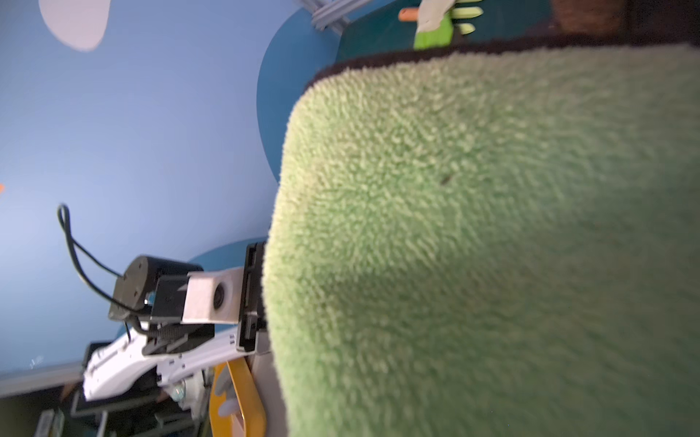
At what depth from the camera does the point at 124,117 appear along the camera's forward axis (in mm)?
575

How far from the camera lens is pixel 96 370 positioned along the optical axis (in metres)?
0.37

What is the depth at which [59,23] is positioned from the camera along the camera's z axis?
48.1 centimetres

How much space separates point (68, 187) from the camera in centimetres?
55.3

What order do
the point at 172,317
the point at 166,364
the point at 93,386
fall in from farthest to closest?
1. the point at 166,364
2. the point at 93,386
3. the point at 172,317

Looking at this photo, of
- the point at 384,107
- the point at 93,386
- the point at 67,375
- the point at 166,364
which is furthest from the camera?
the point at 67,375

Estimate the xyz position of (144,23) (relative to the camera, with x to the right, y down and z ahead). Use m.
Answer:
(-0.461, -0.395, 0.551)

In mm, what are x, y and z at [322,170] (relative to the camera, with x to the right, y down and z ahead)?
(-6, -9, 61)

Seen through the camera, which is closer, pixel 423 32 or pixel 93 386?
pixel 93 386

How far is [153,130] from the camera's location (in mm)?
614

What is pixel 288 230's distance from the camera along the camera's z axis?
6.2 centimetres

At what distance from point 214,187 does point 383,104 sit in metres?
0.79

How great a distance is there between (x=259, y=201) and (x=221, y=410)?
0.79 metres

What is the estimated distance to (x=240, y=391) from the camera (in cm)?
82.6

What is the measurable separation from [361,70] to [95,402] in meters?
0.59

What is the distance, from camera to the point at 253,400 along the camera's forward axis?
2.672 ft

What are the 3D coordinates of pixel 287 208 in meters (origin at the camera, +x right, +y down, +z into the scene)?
(-0.016, -0.001, 0.064)

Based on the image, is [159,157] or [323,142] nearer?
[323,142]

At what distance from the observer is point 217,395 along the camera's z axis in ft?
3.32

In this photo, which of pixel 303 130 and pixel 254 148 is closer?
pixel 303 130

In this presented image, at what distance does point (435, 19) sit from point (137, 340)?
2.349 feet

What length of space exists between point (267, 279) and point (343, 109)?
0.04 meters

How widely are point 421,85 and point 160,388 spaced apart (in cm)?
62.8
